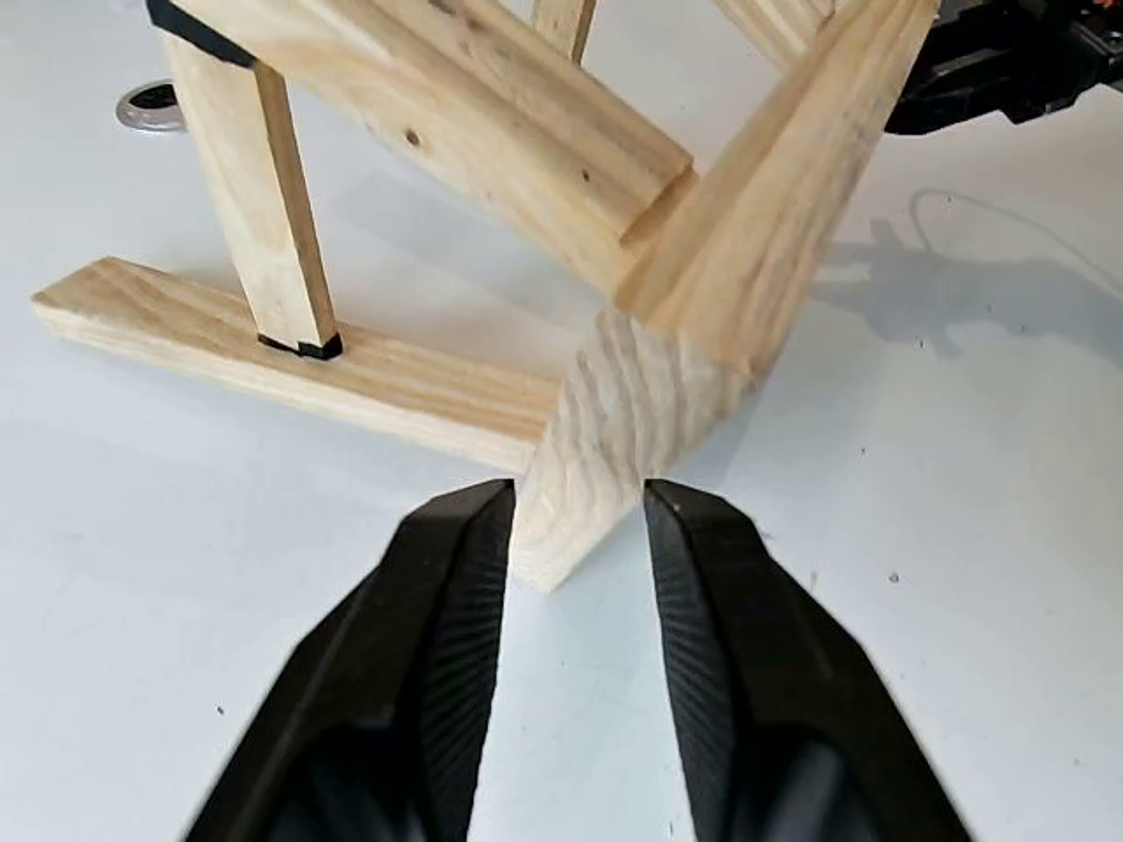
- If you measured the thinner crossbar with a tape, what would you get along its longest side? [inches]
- around 3.6 inches
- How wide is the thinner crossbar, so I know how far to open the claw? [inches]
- Around 1.1 inches across.
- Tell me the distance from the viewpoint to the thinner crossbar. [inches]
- Estimated at 6.0 inches.
